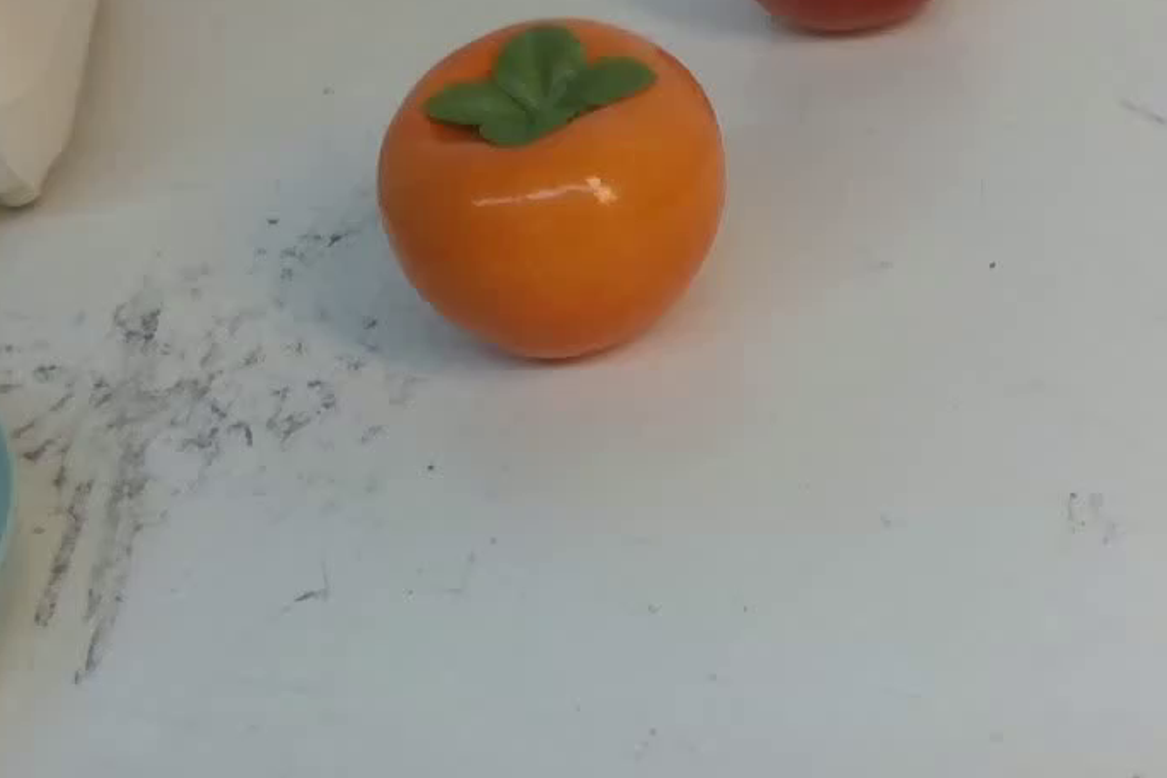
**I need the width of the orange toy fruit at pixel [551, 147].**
81mm

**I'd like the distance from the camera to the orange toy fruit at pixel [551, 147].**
343mm

